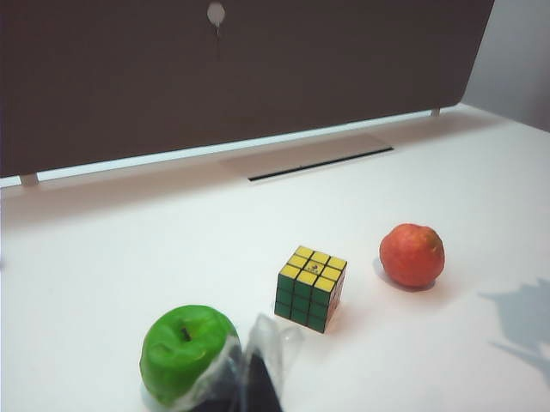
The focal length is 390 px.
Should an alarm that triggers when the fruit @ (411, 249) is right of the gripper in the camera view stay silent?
no
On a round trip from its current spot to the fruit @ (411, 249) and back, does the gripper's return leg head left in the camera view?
yes
